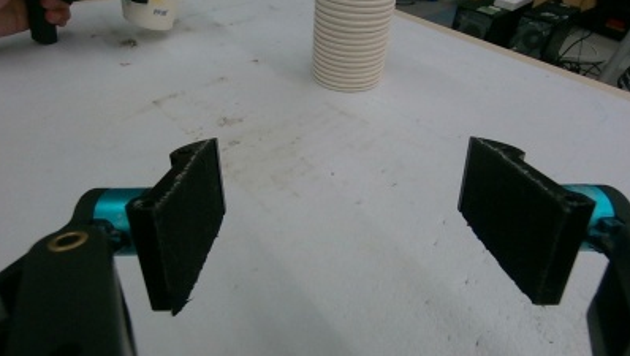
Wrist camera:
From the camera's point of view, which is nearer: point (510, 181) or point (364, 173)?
Point (510, 181) is nearer the lens.
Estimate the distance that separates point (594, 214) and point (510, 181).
Best guess: 0.7 inches.
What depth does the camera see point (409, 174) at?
It's 9.9 inches away.
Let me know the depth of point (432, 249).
Its depth is about 8.1 inches.
